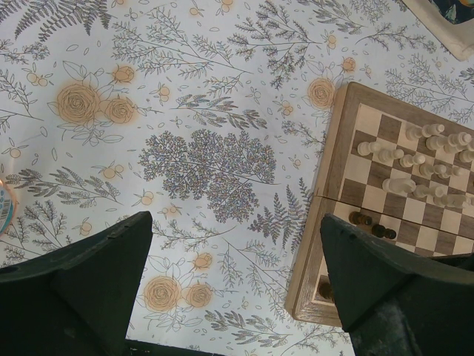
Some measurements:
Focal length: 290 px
If this image were split down the middle into two tiles, which tile would lack the part of the board seen at (430, 230), right or left? Left.
Suppose the photo is turned upside down. Does the dark brown pawn seen at (358, 218) end up nearer the top than the pale pawn seen at (366, 148)? Yes.
